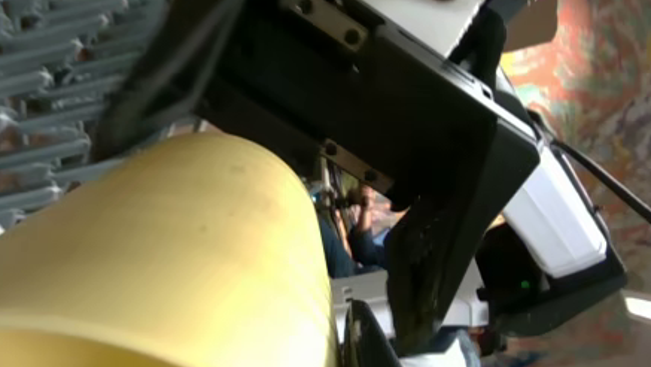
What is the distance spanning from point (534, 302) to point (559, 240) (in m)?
0.074

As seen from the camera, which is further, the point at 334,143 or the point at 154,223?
the point at 334,143

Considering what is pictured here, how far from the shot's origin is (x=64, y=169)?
41.4 cm

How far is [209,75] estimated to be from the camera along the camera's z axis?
163mm

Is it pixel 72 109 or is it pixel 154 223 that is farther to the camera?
pixel 72 109

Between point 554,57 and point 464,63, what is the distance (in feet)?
7.305

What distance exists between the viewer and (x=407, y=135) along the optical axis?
0.579 feet

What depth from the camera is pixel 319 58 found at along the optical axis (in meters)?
0.172

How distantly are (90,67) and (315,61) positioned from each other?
37.3 cm

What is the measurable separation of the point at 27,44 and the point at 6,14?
0.028 meters

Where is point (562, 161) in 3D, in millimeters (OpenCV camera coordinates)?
(173, -16, 348)

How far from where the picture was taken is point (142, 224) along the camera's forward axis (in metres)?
0.063

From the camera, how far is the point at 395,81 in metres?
0.161

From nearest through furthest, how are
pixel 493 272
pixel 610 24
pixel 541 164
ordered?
pixel 541 164
pixel 493 272
pixel 610 24

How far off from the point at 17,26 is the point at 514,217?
425 mm

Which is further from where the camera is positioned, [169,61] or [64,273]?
[169,61]

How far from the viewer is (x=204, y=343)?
0.164 feet

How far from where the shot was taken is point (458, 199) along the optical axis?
14.6cm

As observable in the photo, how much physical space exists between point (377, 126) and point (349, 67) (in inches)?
0.96

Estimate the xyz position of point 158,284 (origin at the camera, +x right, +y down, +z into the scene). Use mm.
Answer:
(-18, 11, 54)

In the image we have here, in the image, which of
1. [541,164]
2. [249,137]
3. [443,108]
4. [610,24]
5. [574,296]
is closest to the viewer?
[443,108]

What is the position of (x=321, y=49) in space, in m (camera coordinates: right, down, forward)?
(-0.002, -0.048, 0.171)

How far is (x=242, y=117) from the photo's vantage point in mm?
182
